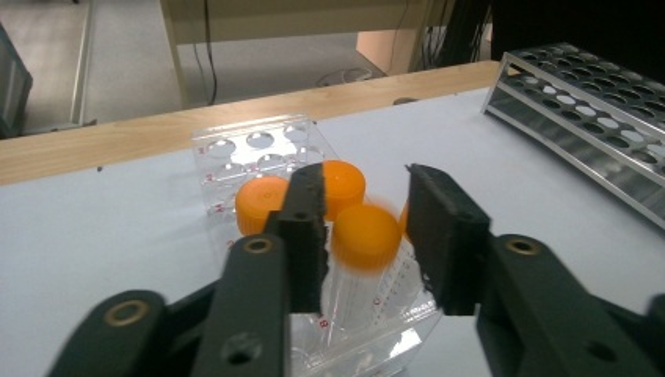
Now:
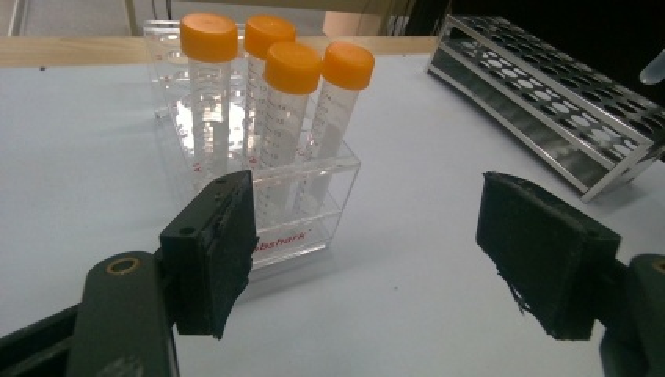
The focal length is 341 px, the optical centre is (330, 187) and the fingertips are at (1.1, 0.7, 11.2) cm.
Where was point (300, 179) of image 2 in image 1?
[375, 345]
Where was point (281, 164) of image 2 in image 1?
[354, 325]
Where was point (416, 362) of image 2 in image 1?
out of view
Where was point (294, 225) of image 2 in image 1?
[370, 369]
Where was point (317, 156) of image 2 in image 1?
[394, 303]
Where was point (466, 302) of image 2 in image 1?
out of view
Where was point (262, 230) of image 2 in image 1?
out of view
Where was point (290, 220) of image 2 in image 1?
[366, 368]
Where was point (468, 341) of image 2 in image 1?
out of view
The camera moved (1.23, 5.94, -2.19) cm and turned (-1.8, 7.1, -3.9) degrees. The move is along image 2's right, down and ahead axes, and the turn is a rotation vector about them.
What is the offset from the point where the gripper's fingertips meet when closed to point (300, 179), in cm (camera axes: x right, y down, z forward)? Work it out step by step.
Same point in image 1: (375, 345)
Lens distortion: small
With the camera's turn undone = (375, 345) rotated by (1.8, -7.1, 3.9) degrees = (322, 332)
Disparity in y = 332 - 179 = 153 px
Pixels from centre = 332 - 187 = 145 px
Depth = (focal length * move down - pixels from centre * move ahead) / disparity = (341 * 5.94 - 145 * (-2.19)) / 153 = (2025.54 - (-317.55)) / 153 = 2343.09 / 153 = 15.3 cm
Right of the camera = (x - centre x) * depth / focal length = (300 - 330) * 15.3 / 341 = -1.3 cm
Down from the camera = (y - centre y) * depth / focal length = (179 - 187) * 15.3 / 341 = -0.4 cm
Offset = (right, down, depth) - fingertips = (-1.3, -0.4, 15.3) - (1.1, 0.7, 11.2) = (-2.4, -1.1, 4.1) cm
Would the fingertips close on that exact spot? no
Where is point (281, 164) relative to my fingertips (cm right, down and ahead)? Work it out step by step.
Same point in image 1: (354, 325)
Lens distortion: small
With the camera's turn undone = (354, 325) rotated by (1.8, -7.1, 3.9) degrees = (303, 313)
Disparity in y = 313 - 164 = 149 px
Pixels from centre = 313 - 187 = 126 px
Depth = (focal length * move down - pixels from centre * move ahead) / disparity = (341 * 5.94 - 126 * (-2.19)) / 149 = (2025.54 - (-275.94)) / 149 = 2301.48 / 149 = 15.4 cm
Right of the camera = (x - centre x) * depth / focal length = (281 - 330) * 15.4 / 341 = -2.2 cm
Down from the camera = (y - centre y) * depth / focal length = (164 - 187) * 15.4 / 341 = -1.0 cm
Offset = (right, down, depth) - fingertips = (-2.2, -1.0, 15.4) - (1.1, 0.7, 11.2) = (-3.3, -1.7, 4.2) cm
Would the fingertips close on that exact spot? no
